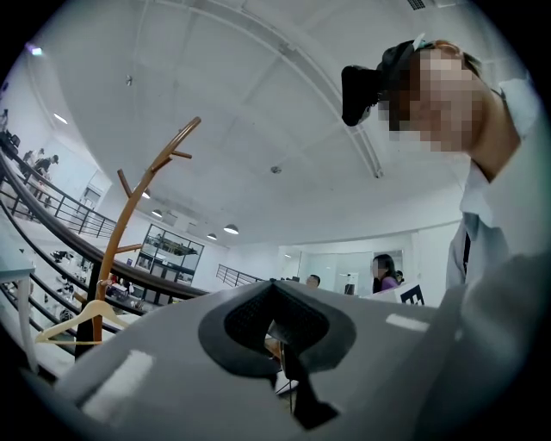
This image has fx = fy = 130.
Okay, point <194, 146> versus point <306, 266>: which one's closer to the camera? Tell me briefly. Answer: The nearer to the camera, of point <194, 146> and point <306, 266>, is point <194, 146>.
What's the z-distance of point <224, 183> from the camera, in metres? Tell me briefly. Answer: Measured from the camera, point <224, 183> is 3.77 m away.
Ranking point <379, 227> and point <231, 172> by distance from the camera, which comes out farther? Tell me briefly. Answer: Looking at point <379, 227> and point <231, 172>, the one further back is point <231, 172>.
